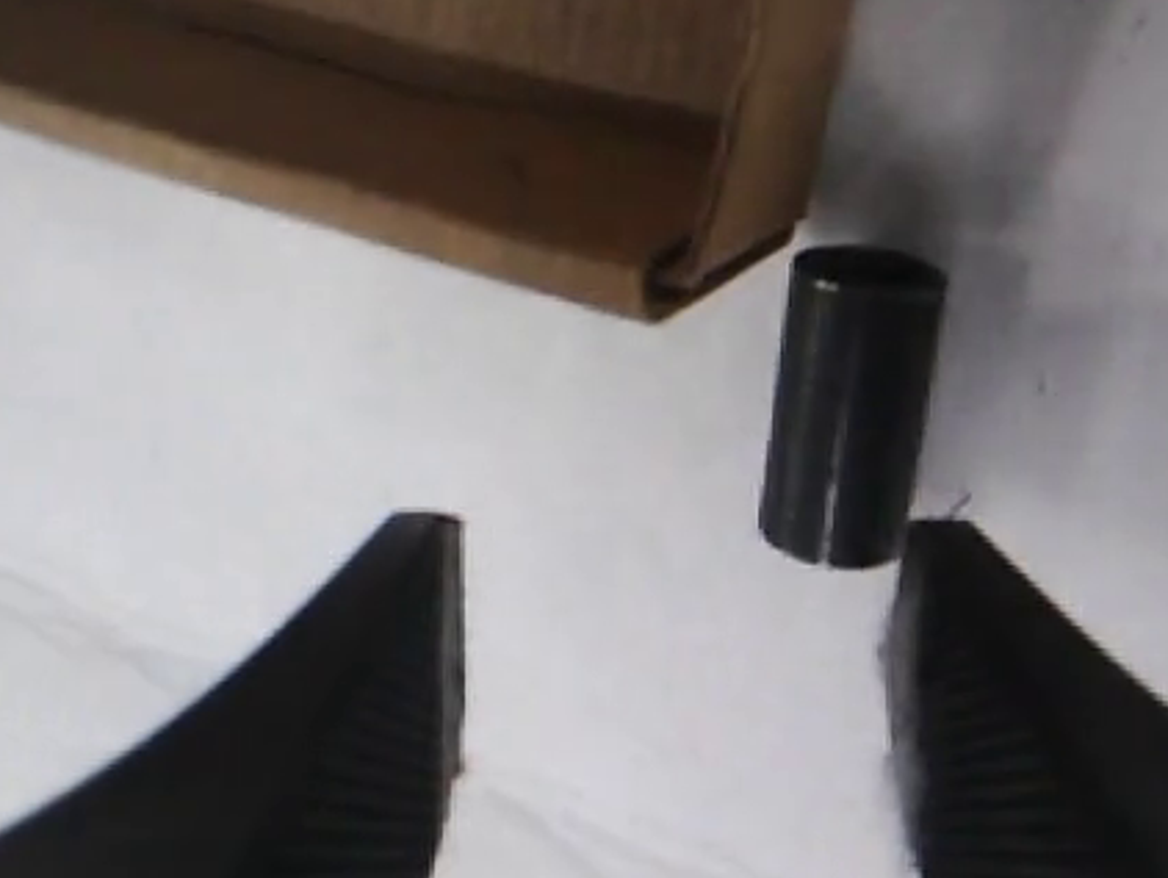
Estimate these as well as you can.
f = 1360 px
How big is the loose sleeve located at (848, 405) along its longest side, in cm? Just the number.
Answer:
3.9
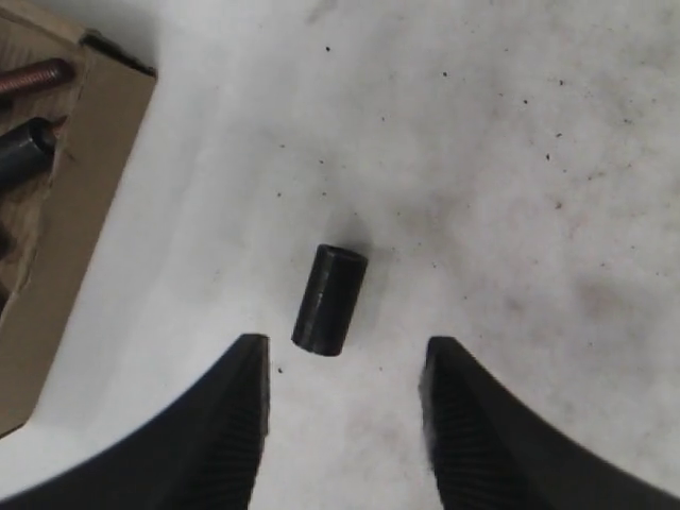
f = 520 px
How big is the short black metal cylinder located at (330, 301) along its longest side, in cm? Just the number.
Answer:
3.6
